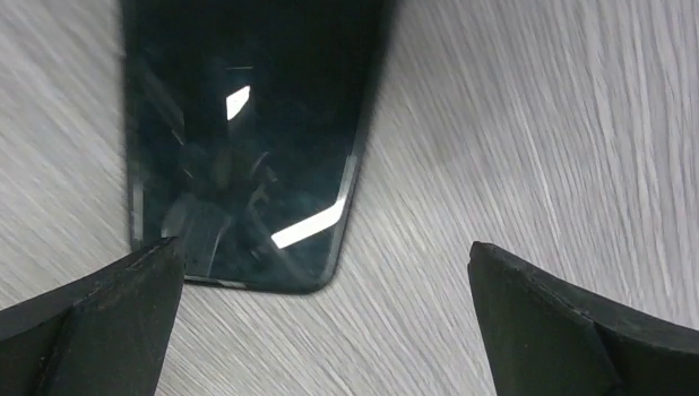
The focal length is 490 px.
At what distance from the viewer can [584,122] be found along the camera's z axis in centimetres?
16.7

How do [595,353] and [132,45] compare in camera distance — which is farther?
[132,45]

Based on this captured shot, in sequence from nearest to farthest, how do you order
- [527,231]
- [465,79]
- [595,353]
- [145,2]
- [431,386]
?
[595,353], [145,2], [465,79], [527,231], [431,386]

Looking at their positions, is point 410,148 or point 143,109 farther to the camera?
point 410,148

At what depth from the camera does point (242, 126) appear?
0.150 meters

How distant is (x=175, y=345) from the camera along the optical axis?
0.698 ft

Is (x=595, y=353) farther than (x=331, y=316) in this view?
No

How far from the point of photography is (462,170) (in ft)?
0.573

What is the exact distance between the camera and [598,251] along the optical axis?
0.649ft

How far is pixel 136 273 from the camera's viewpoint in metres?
0.113

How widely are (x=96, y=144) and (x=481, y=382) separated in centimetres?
19.8

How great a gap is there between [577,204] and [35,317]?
0.571ft

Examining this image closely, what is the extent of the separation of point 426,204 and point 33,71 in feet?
0.452

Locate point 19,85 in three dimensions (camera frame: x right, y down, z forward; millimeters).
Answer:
(-104, -36, 149)

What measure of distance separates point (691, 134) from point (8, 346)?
202 millimetres

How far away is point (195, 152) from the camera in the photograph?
15.4 centimetres

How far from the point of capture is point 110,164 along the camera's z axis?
16.5cm

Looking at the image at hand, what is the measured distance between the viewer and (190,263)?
0.573 feet

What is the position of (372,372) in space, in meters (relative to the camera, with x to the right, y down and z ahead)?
(0.011, 0.081, 0.229)

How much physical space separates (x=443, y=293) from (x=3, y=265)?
176 millimetres

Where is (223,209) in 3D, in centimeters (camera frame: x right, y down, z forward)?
(-4.3, 0.4, 16.5)

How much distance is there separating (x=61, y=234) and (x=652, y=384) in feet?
0.614

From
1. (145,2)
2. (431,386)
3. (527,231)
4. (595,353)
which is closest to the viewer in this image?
(595,353)
